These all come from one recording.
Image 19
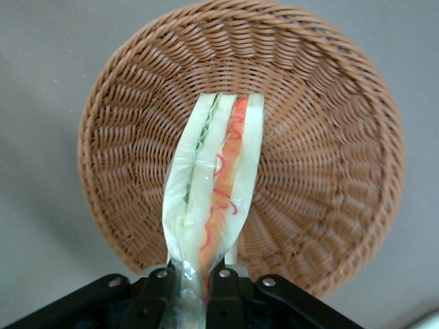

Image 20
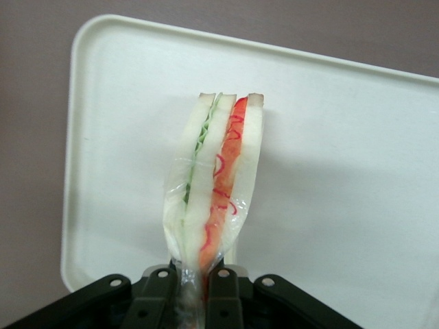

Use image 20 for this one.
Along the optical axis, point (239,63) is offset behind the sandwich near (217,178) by 3.0 in.
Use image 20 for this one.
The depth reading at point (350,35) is 8.3 in.
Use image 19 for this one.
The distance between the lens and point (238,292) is 4.1 in.
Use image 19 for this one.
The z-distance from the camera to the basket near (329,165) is 10.4 in.
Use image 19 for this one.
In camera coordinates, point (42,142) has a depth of 12.6 in.
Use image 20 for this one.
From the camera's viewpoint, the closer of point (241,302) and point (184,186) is point (241,302).
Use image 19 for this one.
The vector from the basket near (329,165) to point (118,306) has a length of 8.9 in.
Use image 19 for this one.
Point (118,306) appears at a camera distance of 4.1 in.
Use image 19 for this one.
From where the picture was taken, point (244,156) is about 5.9 in away.
